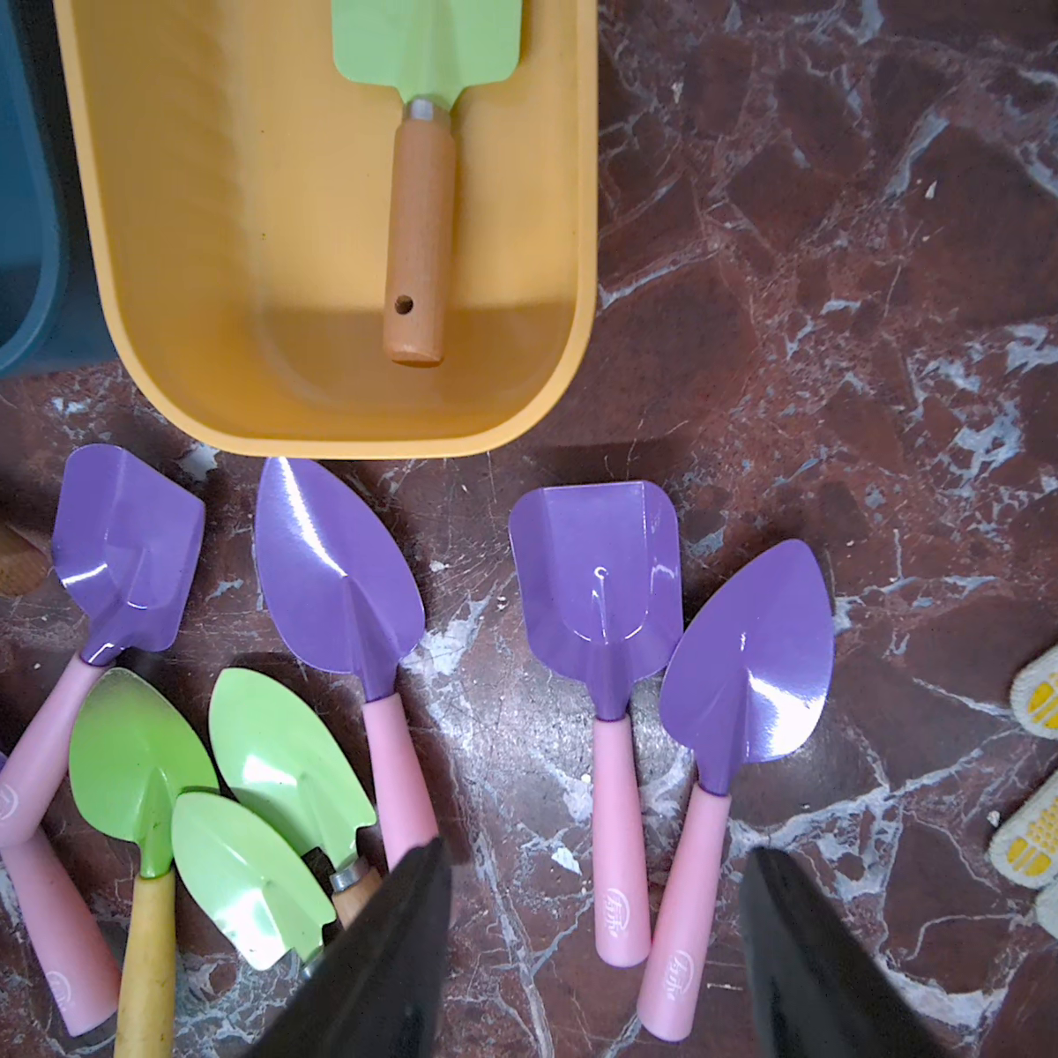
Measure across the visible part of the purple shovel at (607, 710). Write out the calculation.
Physical size ≈ 19.9 cm
Opposite edges: (590, 485), (627, 965)
Size in the image = √((627 - 590)² + (965 - 485)²) = 481 px
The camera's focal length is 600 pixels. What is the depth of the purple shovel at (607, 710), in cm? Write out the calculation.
Depth = focal length × physical size / size in the image = 600 × 19.9 / 481 = 24.8 cm
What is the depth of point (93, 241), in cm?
19.3
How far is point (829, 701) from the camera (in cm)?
26.9
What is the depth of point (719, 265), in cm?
23.8
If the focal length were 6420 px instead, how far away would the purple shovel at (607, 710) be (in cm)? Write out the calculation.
Depth = focal length × physical size / size in the image = 6420 × 19.9 / 481 = 265.6 cm
